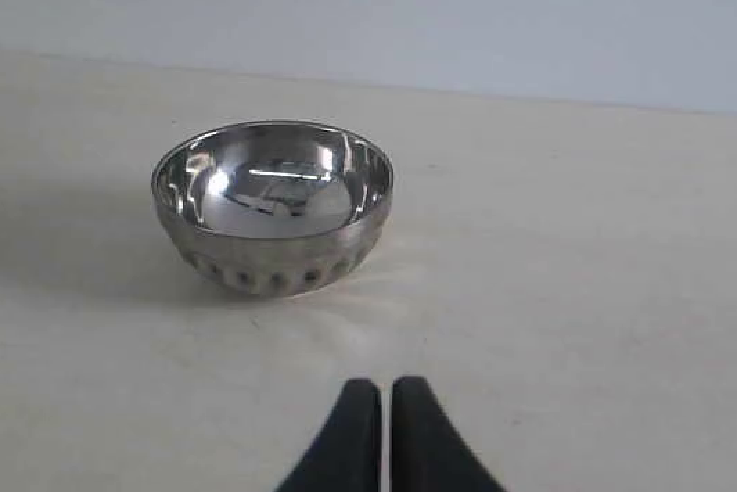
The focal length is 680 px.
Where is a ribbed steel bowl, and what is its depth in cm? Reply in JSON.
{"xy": [272, 207], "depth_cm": 42.9}
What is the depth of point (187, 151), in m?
0.413
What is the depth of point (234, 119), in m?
0.593
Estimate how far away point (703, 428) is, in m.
0.340
